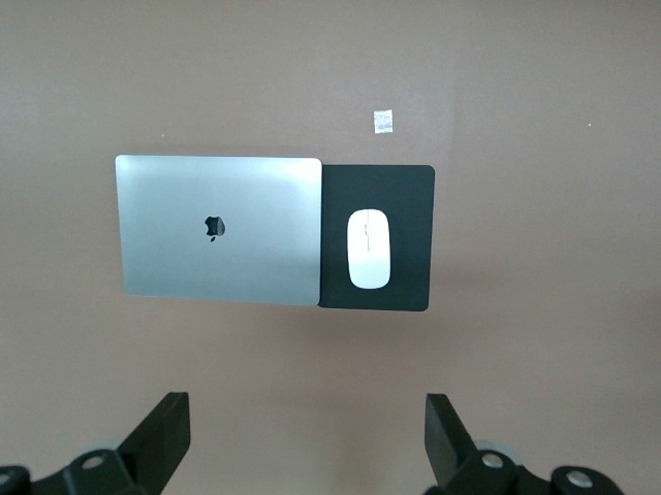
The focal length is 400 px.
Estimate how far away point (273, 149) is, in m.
0.553
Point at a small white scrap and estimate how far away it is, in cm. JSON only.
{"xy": [382, 116], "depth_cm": 53.1}
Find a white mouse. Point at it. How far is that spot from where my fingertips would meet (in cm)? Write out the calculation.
Where the fingertips would meet: pixel (308, 403), depth ≈ 16.4 cm
White mouse: pixel (368, 232), depth ≈ 55.5 cm
Ahead = object depth - fingertip depth = 55.5 - 16.4 = 39.1 cm
Right of the fingertips ≈ 5.8 cm
Down from the fingertips ≈ -8.9 cm
Straight-line distance = √(ahead² + right² + down²) = √(39.1² + 5.8² + (-8.9)²) = 40.5 cm
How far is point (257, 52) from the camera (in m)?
0.532
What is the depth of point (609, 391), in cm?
56.8
